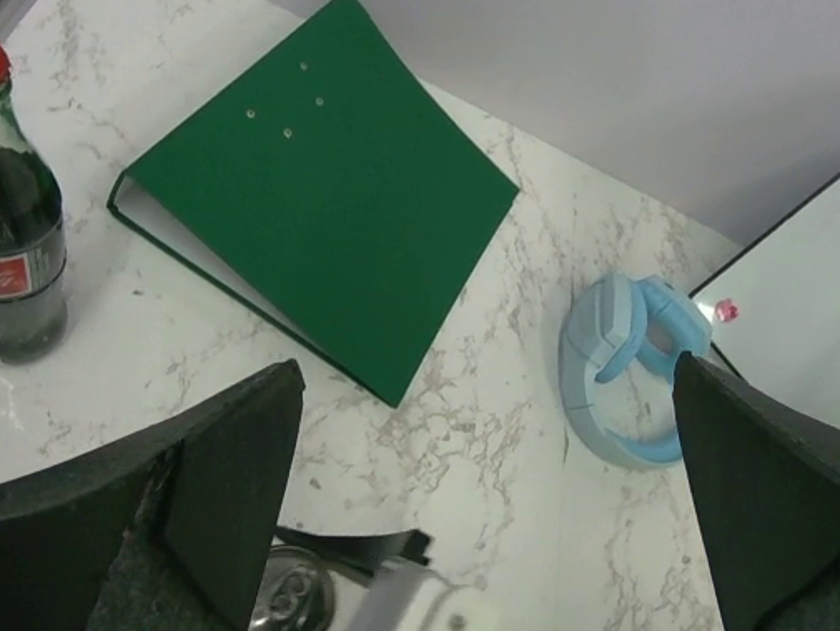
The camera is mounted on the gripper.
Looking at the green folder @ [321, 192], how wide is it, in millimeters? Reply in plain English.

The real-world width of the green folder @ [321, 192] is close to 287 millimeters.

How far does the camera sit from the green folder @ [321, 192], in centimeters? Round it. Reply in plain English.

The green folder @ [321, 192] sits 58 centimeters from the camera.

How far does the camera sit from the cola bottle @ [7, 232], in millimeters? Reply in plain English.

Measured from the camera, the cola bottle @ [7, 232] is 313 millimeters away.

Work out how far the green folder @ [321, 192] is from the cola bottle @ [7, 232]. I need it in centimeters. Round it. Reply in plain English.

From the green folder @ [321, 192] to the cola bottle @ [7, 232] it is 29 centimeters.

